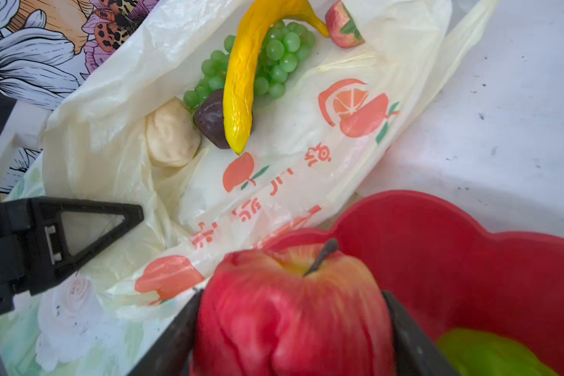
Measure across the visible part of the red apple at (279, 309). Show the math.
Physical span ≈ 5.3 cm
Opposite edges: (200, 309), (387, 309)
Span in the image = 387 − 200 = 187 px
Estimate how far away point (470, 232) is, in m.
0.141
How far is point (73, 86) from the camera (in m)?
0.531
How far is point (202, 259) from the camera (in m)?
0.191
